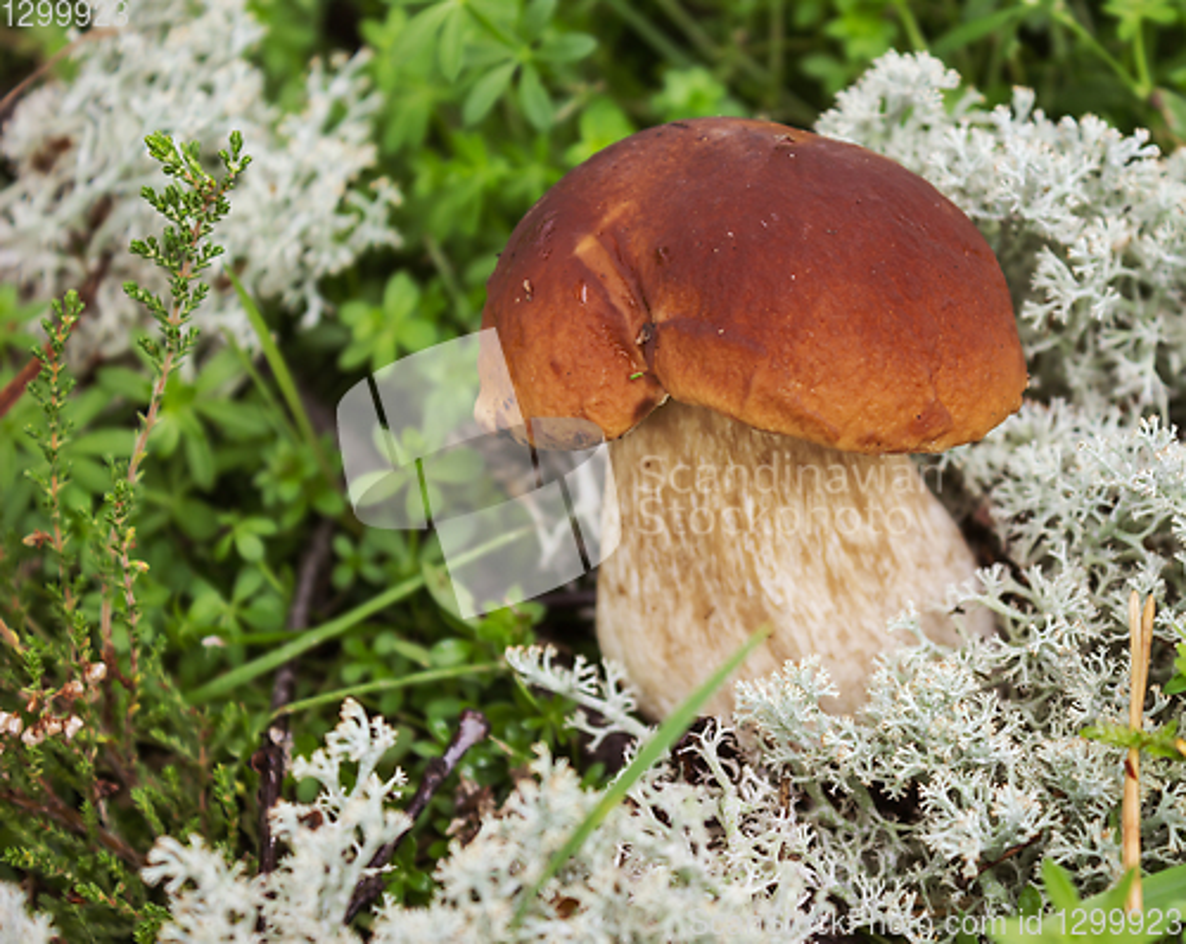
**Question:** How wide must the gripper open to fit around the white mushroom stem near (x=764, y=558)? Reply in plain English.
**Answer:** For the white mushroom stem near (x=764, y=558), the width is 70 millimeters.

**Question:** How far is it from the white mushroom stem near (x=764, y=558) over to the mushroom near (x=760, y=390)? Reply in plain English.
**Answer:** From the white mushroom stem near (x=764, y=558) to the mushroom near (x=760, y=390) it is 47 millimeters.

**Question:** Planning a pinch grasp: is the mushroom near (x=760, y=390) narrower than the 50 millimeters finger gap? (yes/no)
**Answer:** no

**Question:** Please identify which of the mushroom near (x=760, y=390) and the white mushroom stem near (x=764, y=558) is nearest the camera. Reply in plain English.
**Answer:** Depth-wise, of the mushroom near (x=760, y=390) and the white mushroom stem near (x=764, y=558), the nearer is the mushroom.

